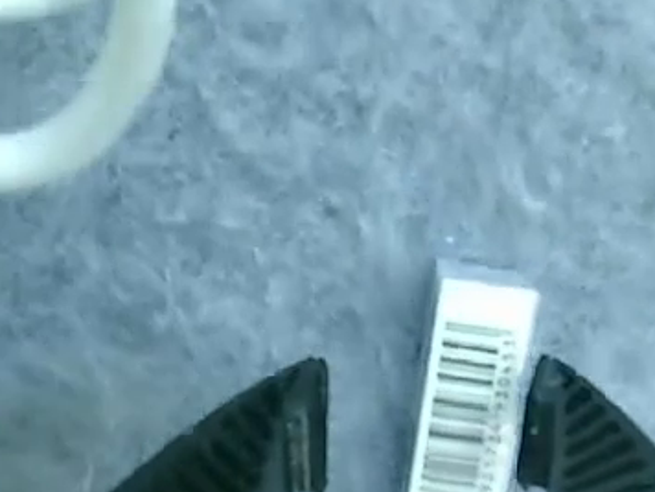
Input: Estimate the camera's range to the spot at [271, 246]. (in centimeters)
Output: That's 14.0 centimeters.
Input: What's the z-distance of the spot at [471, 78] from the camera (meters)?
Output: Looks like 0.132 meters.
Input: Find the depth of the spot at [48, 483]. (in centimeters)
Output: 15.2 centimeters from the camera.
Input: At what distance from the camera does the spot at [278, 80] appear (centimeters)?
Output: The camera is 13.5 centimeters from the spot at [278, 80].
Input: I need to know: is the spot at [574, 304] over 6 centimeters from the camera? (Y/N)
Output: Y
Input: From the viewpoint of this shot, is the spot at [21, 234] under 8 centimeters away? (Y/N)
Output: N
